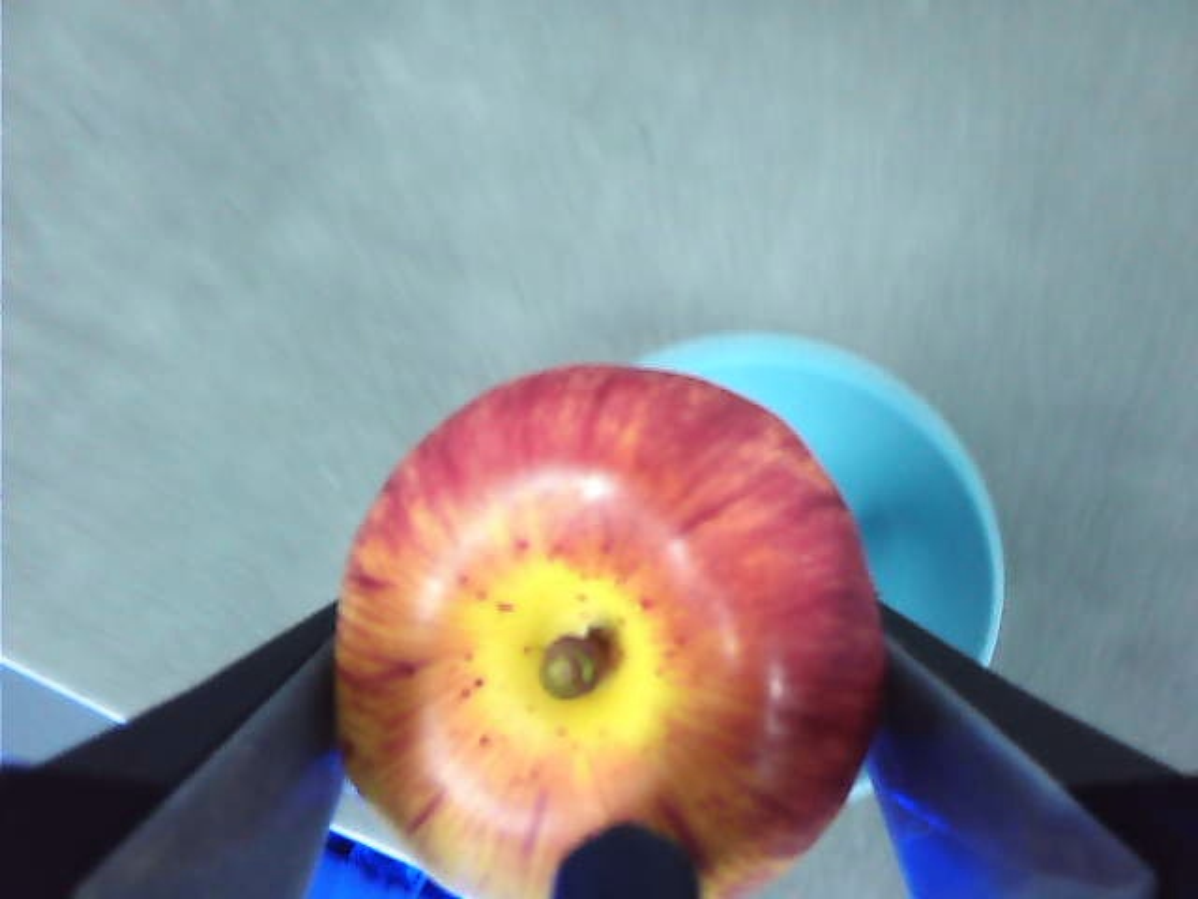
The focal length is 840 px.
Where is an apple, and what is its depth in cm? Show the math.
Location: (609, 622)
Opposite edges: (337, 631), (880, 631)
Span in the image = 880 - 337 = 543 px
Actual span ~ 6.4 cm
Distance from the camera = focal length * actual span / span in the image = 840 * 6.4 / 543 = 9.9 cm
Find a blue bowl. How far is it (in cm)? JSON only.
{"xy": [912, 487], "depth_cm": 22.9}
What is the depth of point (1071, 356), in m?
0.290
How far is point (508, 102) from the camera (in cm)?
32.9
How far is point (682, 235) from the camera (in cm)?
30.9
